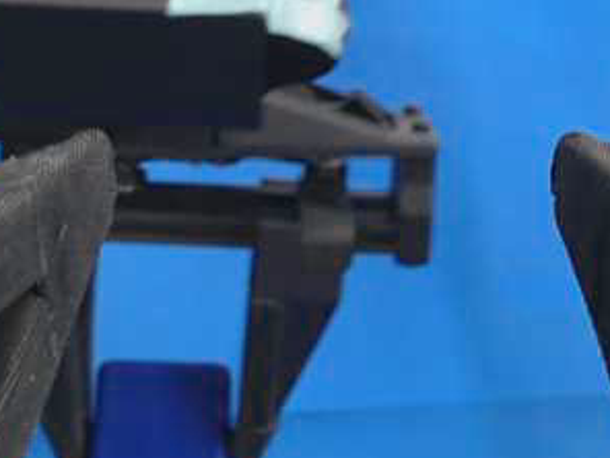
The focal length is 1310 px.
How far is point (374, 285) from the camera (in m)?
0.532
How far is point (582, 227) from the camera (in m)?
0.152
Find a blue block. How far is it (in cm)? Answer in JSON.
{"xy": [161, 413], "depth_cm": 35.8}
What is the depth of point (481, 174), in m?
0.580
